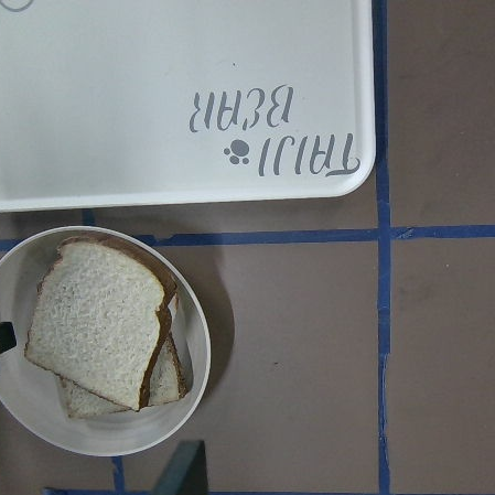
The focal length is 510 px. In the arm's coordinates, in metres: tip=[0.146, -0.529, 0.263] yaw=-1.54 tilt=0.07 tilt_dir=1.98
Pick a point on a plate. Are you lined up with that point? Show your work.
Plate: pixel (25, 388)
Spot straight below the gripper: (357, 294)
Offset right in the image ≈ -0.288 m
Offset up in the image ≈ -0.078 m
Image right, in the arm's axes = (cos(yaw), sin(yaw)) = (cos(-1.54), sin(-1.54)) = (0.031, -1.000)
Image up, in the arm's axes = (-sin(yaw), cos(yaw)) = (1.000, 0.031)
Move = offset right * image right + offset up * image up = -0.288 * (0.031, -1.000) + (-0.078) * (1.000, 0.031) = (-0.087, 0.286) m
New position = tip + move = (0.146, -0.529) + (-0.087, 0.286) = (0.059, -0.243) m
Distance to move = sqrt((-0.087)^2 + 0.286^2) = 0.299 m
Lined up (within 0.02 m)? 0.299 >= 0.02, so no
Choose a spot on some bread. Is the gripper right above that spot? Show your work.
Bread: pixel (101, 320)
Spot straight below the gripper: (357, 294)
Offset right in the image ≈ -0.200 m
Offset up in the image ≈ -0.012 m
Image right, in the arm's axes = (cos(yaw), sin(yaw)) = (cos(-1.54), sin(-1.54)) = (0.031, -1.000)
Image up, in the arm's axes = (-sin(yaw), cos(yaw)) = (1.000, 0.031)
Move = offset right * image right + offset up * image up = -0.200 * (0.031, -1.000) + (-0.012) * (1.000, 0.031) = (-0.018, 0.200) m
New position = tip + move = (0.146, -0.529) + (-0.018, 0.200) = (0.128, -0.329) m
Distance to move = sqrt((-0.018)^2 + 0.200^2) = 0.201 m
Lined up (within 0.02 m)? 0.201 >= 0.02, so no
